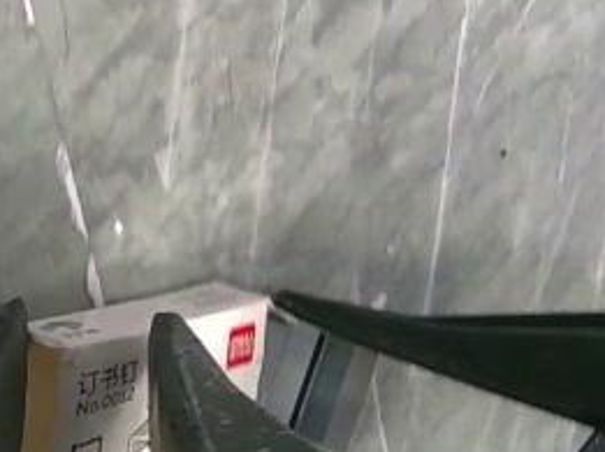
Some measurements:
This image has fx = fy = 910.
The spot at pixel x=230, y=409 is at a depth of one hundred one millimetres.
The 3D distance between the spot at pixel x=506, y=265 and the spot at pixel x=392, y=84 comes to ninety-four millimetres.
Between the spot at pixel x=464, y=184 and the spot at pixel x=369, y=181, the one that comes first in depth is the spot at pixel x=369, y=181.
